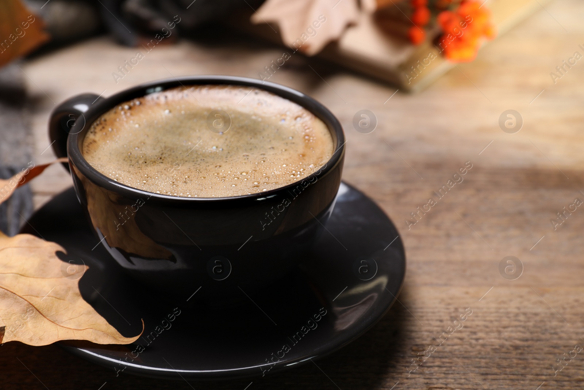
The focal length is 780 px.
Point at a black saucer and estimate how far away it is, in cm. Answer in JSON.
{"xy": [248, 324], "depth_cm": 25.9}
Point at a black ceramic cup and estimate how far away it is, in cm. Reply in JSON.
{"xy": [198, 223], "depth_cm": 24.3}
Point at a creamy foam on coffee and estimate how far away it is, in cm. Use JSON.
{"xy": [200, 143], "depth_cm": 28.1}
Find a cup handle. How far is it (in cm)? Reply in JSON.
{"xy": [69, 121], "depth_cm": 29.7}
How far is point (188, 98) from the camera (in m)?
0.30
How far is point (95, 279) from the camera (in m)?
0.27
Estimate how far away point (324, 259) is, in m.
0.29
